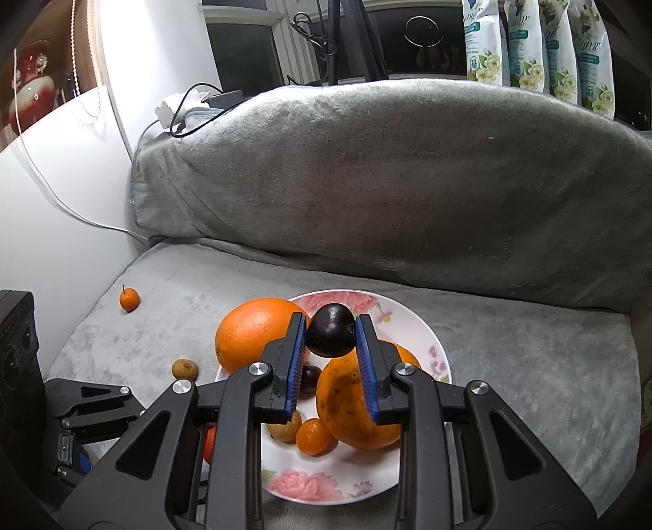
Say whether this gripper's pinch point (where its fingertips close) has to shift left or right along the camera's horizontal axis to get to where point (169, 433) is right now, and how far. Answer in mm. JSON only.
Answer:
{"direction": "left", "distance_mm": 43}

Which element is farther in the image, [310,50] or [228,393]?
[310,50]

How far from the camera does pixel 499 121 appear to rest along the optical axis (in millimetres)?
126

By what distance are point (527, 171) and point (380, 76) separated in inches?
7.74

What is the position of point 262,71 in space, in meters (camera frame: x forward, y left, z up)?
(0.764, 0.254, 0.727)

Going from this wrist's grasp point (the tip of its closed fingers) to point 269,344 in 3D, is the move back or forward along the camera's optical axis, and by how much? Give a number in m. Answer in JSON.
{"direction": "back", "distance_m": 0.031}

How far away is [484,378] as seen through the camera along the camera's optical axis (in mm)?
157

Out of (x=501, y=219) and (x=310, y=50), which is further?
(x=310, y=50)

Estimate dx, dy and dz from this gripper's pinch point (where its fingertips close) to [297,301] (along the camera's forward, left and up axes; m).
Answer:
(0.099, 0.028, -0.004)

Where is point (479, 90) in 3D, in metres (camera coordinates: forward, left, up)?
(0.126, -0.110, 0.120)

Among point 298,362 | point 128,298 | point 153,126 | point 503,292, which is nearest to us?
point 298,362

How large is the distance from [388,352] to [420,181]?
13.9cm

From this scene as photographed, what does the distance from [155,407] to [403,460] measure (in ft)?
0.239

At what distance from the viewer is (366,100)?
163mm

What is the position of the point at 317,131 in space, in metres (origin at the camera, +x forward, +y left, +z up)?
(0.186, 0.008, 0.102)

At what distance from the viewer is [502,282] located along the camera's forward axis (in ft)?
0.655

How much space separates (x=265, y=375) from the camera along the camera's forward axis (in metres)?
0.075

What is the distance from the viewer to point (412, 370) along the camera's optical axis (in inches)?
3.03

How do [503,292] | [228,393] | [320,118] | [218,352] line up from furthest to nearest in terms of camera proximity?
[503,292] → [320,118] → [218,352] → [228,393]

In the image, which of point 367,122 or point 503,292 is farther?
point 503,292

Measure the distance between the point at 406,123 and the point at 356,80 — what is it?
884 millimetres

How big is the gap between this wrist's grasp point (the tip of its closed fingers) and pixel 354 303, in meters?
0.093

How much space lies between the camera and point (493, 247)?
7.37 inches

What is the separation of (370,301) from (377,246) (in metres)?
0.055

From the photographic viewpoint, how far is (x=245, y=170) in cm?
24.0

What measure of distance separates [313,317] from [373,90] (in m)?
0.168

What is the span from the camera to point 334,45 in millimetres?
235
